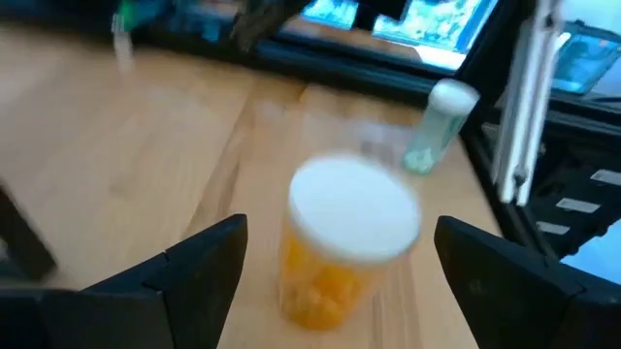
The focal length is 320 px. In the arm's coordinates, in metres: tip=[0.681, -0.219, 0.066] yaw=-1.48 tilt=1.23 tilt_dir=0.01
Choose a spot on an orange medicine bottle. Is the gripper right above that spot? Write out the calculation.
Orange medicine bottle: pixel (342, 246)
Spot straight below the gripper: (342, 231)
Gap right in the image: about -0.004 m
Gap up in the image: about -0.014 m
Image right, in the arm's axes = (cos(yaw), sin(yaw)) = (cos(-1.48), sin(-1.48)) = (0.091, -0.996)
Image up, in the arm's axes = (-sin(yaw), cos(yaw)) = (0.996, 0.091)
Move = gap right * image right + gap up * image up = -0.004 * (0.091, -0.996) + (-0.014) * (0.996, 0.091) = (-0.014, 0.003) m
Target = tip + move = (0.681, -0.219) + (-0.014, 0.003) = (0.667, -0.216) m
Distance to move = sqrt((-0.014)^2 + 0.003^2) = 0.014 m
Lined up (within 0.02 m)? 0.014 < 0.02, so yes
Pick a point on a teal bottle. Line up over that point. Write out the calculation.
Teal bottle: pixel (438, 126)
Spot straight below the gripper: (342, 231)
Gap right in the image: about 0.072 m
Gap up in the image: about 0.105 m
Image right, in the arm's axes = (cos(yaw), sin(yaw)) = (cos(-1.48), sin(-1.48)) = (0.091, -0.996)
Image up, in the arm's axes = (-sin(yaw), cos(yaw)) = (0.996, 0.091)
Move = gap right * image right + gap up * image up = 0.072 * (0.091, -0.996) + 0.105 * (0.996, 0.091) = (0.111, -0.062) m
Target = tip + move = (0.681, -0.219) + (0.111, -0.062) = (0.792, -0.281) m
Distance to move = sqrt(0.111^2 + (-0.062)^2) = 0.127 m
Lined up before moving (within 0.02 m)? 0.127 >= 0.02, so no
